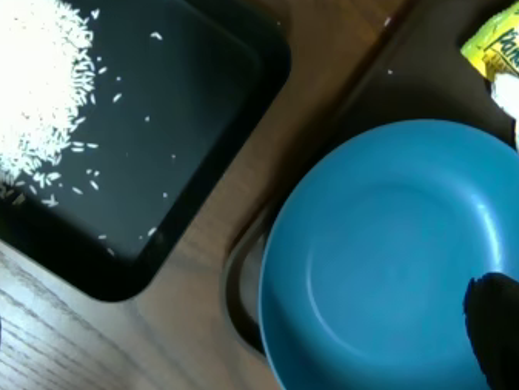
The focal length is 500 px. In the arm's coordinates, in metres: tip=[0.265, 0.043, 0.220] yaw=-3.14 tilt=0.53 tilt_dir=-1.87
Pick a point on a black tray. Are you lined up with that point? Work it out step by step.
Black tray: at (196, 80)
Spot straight below the gripper: (167, 194)
Gap right in the picture ≈ 0.018 m
Gap up in the picture ≈ 0.073 m
Picture right, in the arm's axes = (cos(yaw), sin(yaw)) = (cos(-3.14), sin(-3.14)) = (-1.000, -0.002)
Picture up, in the arm's axes = (-sin(yaw), cos(yaw)) = (0.002, -1.000)
Move = gap right · picture right + gap up · picture up = 0.018 · (-1.000, -0.002) + 0.073 · (0.002, -1.000) = (-0.018, -0.073) m
New position = tip + move = (0.265, 0.043) + (-0.018, -0.073) = (0.247, -0.030) m
Distance to move = √((-0.018)² + (-0.073)²) = 0.075 m
Lined up (within 0.02 m)? 0.075 ≥ 0.02, so no
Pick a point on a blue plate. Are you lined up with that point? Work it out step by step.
Blue plate: at (421, 210)
Spot straight below the gripper: (167, 194)
Gap right in the picture ≈ 0.172 m
Gap up in the picture ≈ -0.011 m
Picture right, in the arm's axes = (cos(yaw), sin(yaw)) = (cos(-3.14), sin(-3.14)) = (-1.000, -0.002)
Picture up, in the arm's axes = (-sin(yaw), cos(yaw)) = (0.002, -1.000)
Move = gap right · picture right + gap up · picture up = 0.172 · (-1.000, -0.002) + (-0.011) · (0.002, -1.000) = (-0.172, 0.011) m
New position = tip + move = (0.265, 0.043) + (-0.172, 0.011) = (0.093, 0.054) m
Distance to move = √((-0.172)² + 0.011²) = 0.172 m
Lined up (within 0.02 m)? 0.172 ≥ 0.02, so no
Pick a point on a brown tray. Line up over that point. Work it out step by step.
Brown tray: at (418, 84)
Spot straight below the gripper: (167, 194)
Gap right in the picture ≈ 0.171 m
Gap up in the picture ≈ 0.076 m
Picture right, in the arm's axes = (cos(yaw), sin(yaw)) = (cos(-3.14), sin(-3.14)) = (-1.000, -0.002)
Picture up, in the arm's axes = (-sin(yaw), cos(yaw)) = (0.002, -1.000)
Move = gap right · picture right + gap up · picture up = 0.171 · (-1.000, -0.002) + 0.076 · (0.002, -1.000) = (-0.171, -0.076) m
New position = tip + move = (0.265, 0.043) + (-0.171, -0.076) = (0.094, -0.033) m
Distance to move = √((-0.171)² + (-0.076)²) = 0.187 m
Lined up to begin with (within 0.02 m)? 0.187 ≥ 0.02, so no
